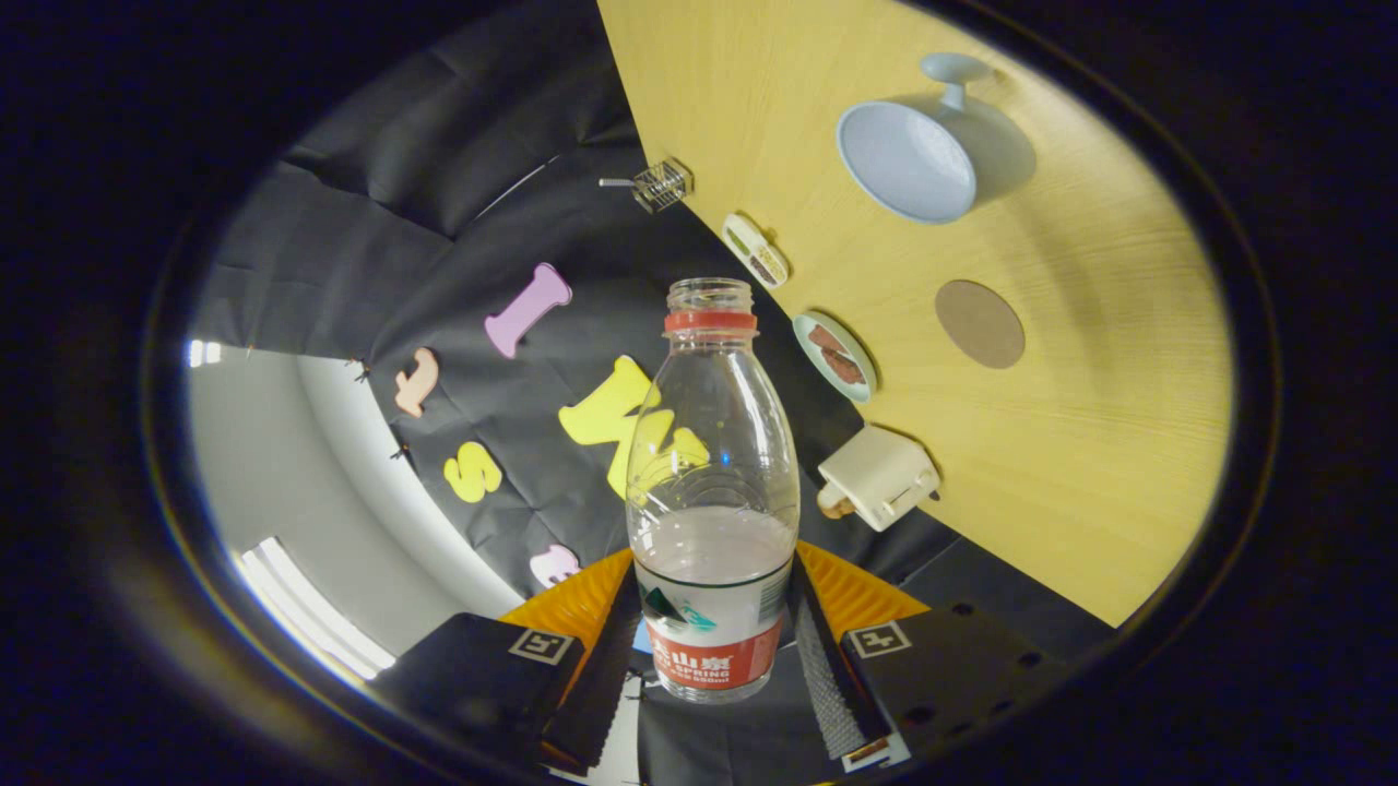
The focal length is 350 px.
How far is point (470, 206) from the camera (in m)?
0.692
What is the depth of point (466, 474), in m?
0.856
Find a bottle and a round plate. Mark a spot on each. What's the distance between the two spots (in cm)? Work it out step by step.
Bottle: pixel (711, 465), depth: about 10.2 cm
Round plate: pixel (856, 391), depth: about 59.7 cm
Offset across the image: about 26.8 cm
Depth offset = 59.7 - 10.2 = 49.5 cm
Distance = sqrt(offset across the image^2 + depth offset^2) = sqrt(26.8^2 + 49.5^2) = 56.3 cm
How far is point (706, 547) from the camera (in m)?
0.099
